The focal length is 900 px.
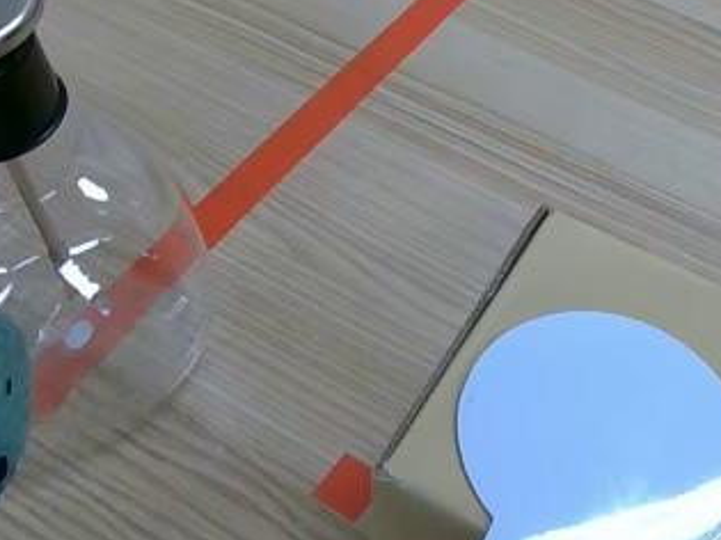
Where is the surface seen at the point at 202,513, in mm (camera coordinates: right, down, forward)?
(-52, 82, 305)

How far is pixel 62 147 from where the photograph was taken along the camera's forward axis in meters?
0.258

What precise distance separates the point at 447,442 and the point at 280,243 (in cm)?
18.8

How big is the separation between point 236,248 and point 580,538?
221 millimetres

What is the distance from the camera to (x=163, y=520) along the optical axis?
30.4 centimetres

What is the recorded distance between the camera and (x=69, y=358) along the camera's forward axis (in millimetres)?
280

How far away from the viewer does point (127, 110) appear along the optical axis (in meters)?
0.424

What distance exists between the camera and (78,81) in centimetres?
43.7

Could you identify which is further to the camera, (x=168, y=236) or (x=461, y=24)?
(x=461, y=24)

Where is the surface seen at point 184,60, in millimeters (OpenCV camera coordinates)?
(-82, -98, 444)

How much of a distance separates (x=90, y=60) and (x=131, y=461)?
0.698 feet

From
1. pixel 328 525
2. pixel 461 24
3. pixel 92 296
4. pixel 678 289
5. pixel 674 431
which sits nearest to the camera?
pixel 674 431

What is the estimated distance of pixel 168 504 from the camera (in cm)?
30.7

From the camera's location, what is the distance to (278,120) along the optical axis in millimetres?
418

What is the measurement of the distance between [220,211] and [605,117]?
0.181 metres

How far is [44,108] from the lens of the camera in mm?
247

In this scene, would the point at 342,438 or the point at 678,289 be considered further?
the point at 342,438

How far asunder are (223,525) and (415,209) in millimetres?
154

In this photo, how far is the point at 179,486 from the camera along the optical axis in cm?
31.1

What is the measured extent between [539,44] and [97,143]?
0.252 m

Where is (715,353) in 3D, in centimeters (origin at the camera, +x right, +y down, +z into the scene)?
(8.8, 2.1, 21.3)

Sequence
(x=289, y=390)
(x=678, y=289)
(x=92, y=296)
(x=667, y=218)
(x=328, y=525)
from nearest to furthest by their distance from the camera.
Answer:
(x=678, y=289)
(x=92, y=296)
(x=328, y=525)
(x=289, y=390)
(x=667, y=218)

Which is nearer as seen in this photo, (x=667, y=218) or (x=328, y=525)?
(x=328, y=525)
